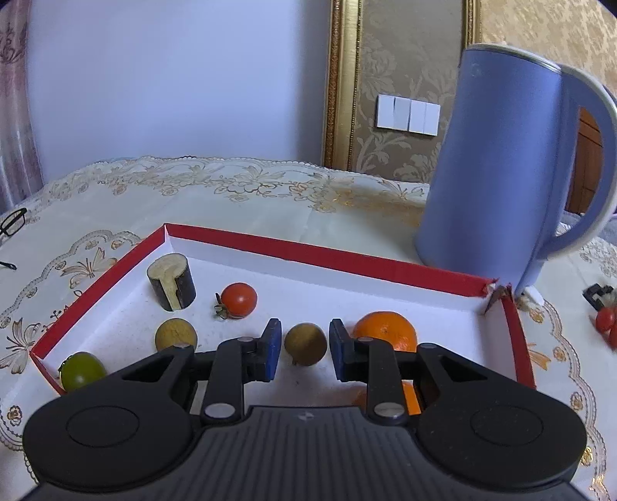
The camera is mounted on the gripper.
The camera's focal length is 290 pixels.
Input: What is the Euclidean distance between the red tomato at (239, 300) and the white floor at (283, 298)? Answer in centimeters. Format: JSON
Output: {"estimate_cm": 4.1}
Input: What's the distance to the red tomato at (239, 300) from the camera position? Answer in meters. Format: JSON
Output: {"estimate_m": 0.201}
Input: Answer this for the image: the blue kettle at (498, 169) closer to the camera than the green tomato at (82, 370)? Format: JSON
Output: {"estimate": false}
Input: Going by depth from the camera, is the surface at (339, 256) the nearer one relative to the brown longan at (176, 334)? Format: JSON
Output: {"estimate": false}
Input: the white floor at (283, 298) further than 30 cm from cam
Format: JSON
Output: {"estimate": false}
